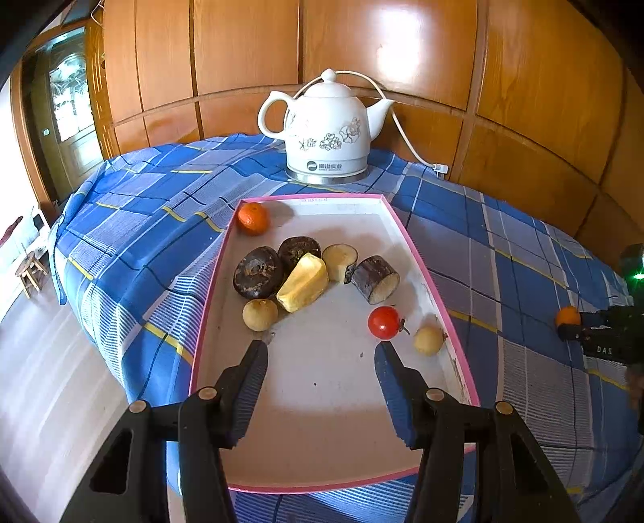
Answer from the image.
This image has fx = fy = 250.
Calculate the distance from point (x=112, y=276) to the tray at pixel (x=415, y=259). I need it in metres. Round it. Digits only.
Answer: 0.35
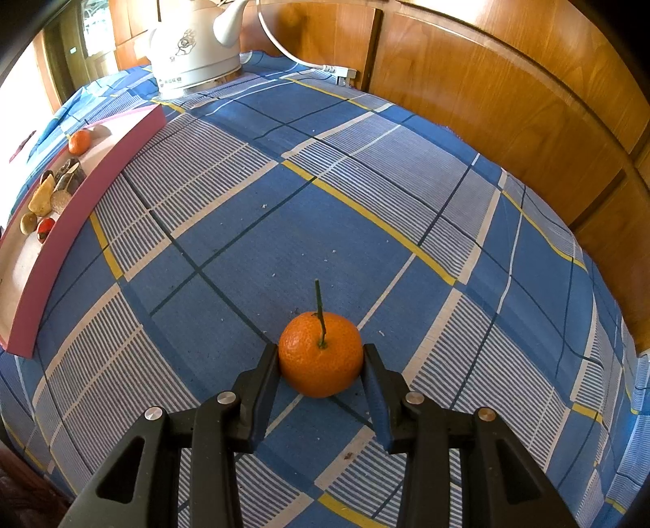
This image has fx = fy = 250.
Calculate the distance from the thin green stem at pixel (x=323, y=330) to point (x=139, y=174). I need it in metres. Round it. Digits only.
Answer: 0.22
